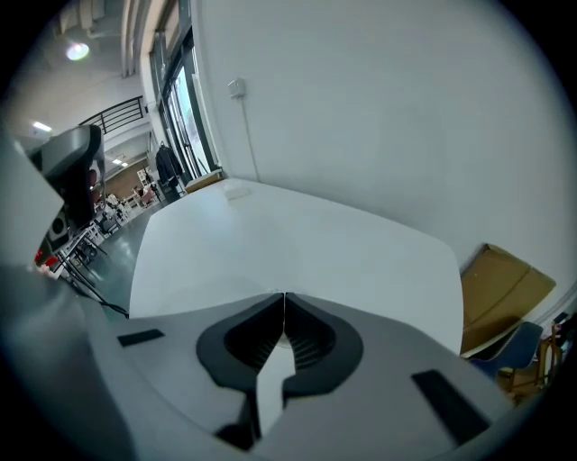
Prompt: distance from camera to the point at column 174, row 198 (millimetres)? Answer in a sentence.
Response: The camera's distance to the point at column 174, row 198 comes out to 3179mm.

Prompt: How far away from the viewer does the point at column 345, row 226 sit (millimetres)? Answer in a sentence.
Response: The camera's distance to the point at column 345, row 226 comes out to 323mm.

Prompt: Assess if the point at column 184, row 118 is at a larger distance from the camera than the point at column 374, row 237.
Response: yes

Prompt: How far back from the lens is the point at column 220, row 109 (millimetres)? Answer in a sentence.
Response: From the viewpoint of this photo, the point at column 220, row 109 is 607mm away.

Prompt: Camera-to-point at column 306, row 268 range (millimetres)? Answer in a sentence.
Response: In camera coordinates, the point at column 306, row 268 has a depth of 246mm.

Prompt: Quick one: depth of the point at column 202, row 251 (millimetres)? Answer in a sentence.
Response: The scene depth at the point at column 202, row 251 is 322mm.

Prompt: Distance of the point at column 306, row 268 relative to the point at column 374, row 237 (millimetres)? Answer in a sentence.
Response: A string stretched from the point at column 374, row 237 to the point at column 306, row 268 would measure 174mm.

